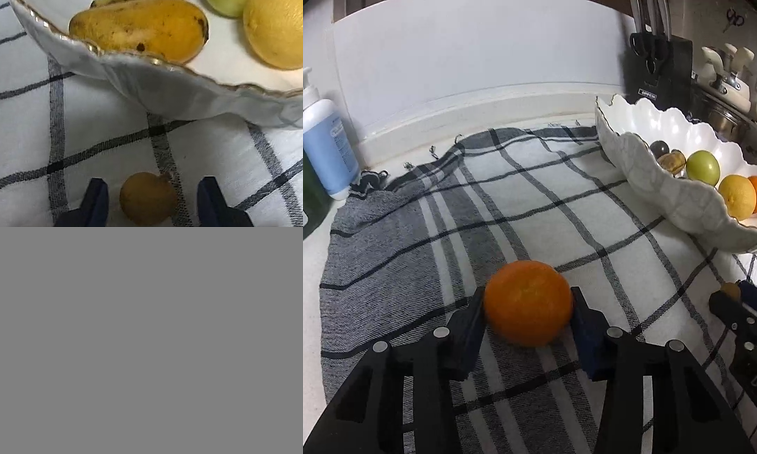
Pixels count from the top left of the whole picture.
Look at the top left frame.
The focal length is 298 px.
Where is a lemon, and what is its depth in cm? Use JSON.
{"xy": [289, 24], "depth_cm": 14.3}
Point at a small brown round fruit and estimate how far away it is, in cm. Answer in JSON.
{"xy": [147, 199], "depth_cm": 11.4}
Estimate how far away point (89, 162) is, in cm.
14.3
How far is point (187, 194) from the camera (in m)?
0.133
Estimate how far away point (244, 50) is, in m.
0.185
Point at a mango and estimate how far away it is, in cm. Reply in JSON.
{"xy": [140, 27], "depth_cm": 14.1}
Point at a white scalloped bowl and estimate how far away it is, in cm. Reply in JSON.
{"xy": [291, 92], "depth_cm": 8.5}
